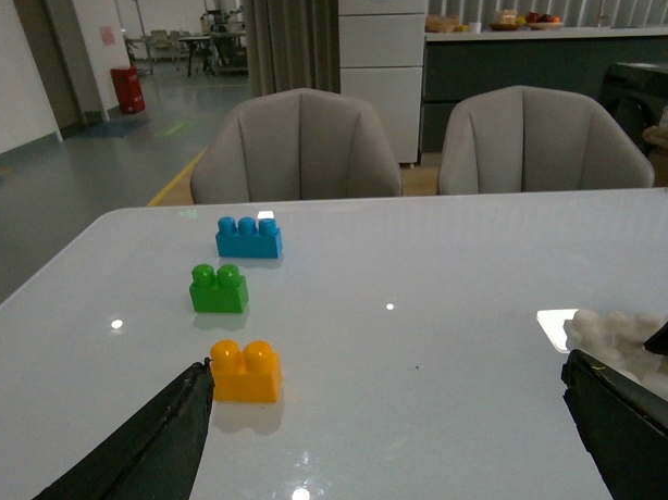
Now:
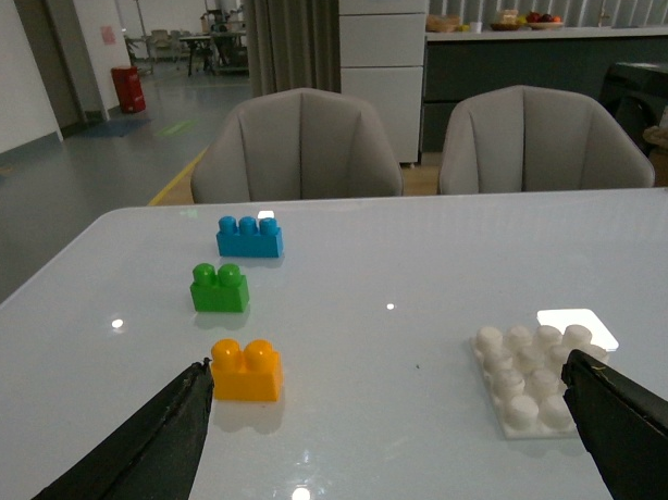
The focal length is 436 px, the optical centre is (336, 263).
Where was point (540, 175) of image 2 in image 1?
[539, 175]
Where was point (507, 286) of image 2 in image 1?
[507, 286]
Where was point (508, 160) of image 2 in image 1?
[508, 160]
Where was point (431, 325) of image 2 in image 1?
[431, 326]
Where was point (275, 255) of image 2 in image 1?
[275, 256]
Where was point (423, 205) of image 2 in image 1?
[423, 206]
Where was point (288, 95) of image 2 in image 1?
[288, 95]
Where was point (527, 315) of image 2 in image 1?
[527, 316]
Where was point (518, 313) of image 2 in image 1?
[518, 314]
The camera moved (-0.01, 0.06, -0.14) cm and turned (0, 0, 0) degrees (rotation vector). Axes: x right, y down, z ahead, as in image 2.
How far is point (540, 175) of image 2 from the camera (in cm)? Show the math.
Same point in image 1: (539, 175)
Lens distortion: small
Without the rotation = (539, 175) rotated by (0, 0, 0) degrees = (539, 175)
Disparity in x = 539 - 540 = -1 px, too small to triangulate
Depth ~ 103.8 cm
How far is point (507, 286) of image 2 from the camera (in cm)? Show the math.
Same point in image 1: (507, 286)
Lens distortion: small
Without the rotation = (507, 286) rotated by (0, 0, 0) degrees = (507, 286)
Disparity in x = 507 - 507 = 0 px, too small to triangulate
Depth ~ 59.4 cm
